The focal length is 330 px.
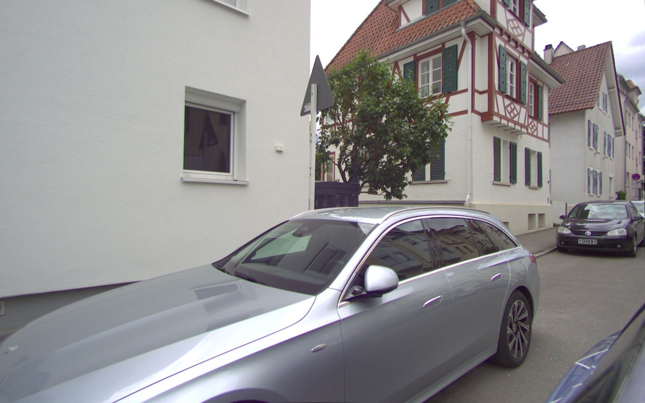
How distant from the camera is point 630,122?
2985 centimetres

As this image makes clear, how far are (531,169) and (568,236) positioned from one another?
5.63 m

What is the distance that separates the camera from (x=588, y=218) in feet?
31.7

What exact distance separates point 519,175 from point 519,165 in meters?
0.41

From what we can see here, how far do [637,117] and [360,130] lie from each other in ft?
136

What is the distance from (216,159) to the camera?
5490mm

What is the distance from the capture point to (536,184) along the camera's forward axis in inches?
581

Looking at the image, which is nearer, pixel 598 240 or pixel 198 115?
pixel 198 115

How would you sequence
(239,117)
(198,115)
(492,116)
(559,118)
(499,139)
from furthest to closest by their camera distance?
(559,118)
(499,139)
(492,116)
(198,115)
(239,117)

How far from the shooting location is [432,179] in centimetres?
1233

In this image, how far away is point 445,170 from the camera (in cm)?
1195

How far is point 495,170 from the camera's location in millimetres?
12159

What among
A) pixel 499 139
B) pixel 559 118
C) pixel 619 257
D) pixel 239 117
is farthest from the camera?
pixel 559 118

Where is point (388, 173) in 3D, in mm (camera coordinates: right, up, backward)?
(1677, 551, -7901)

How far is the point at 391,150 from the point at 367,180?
1290mm

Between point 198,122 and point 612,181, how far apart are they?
30.4m

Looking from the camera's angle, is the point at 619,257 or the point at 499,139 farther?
the point at 499,139

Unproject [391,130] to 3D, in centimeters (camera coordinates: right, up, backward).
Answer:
(186, 166, -852)

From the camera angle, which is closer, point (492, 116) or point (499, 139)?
point (492, 116)

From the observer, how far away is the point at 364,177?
8.18 metres

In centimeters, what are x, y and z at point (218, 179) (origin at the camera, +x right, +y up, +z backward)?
(-153, 26, -514)

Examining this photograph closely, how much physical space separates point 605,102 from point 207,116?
93.8 ft

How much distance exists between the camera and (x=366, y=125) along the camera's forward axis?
748cm
